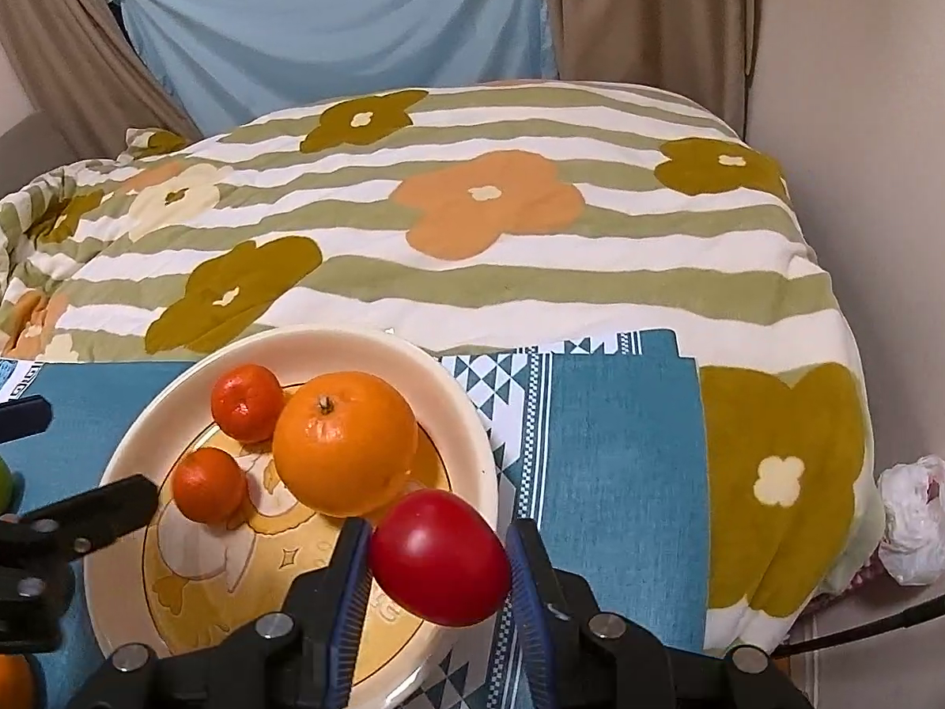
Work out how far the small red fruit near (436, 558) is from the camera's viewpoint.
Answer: 10.3 centimeters
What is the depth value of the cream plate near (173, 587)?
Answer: 19.9 centimeters
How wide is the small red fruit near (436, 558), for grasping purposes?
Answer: 3.4 centimeters
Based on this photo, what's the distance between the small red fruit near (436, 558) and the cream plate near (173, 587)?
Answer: 16.8 centimeters
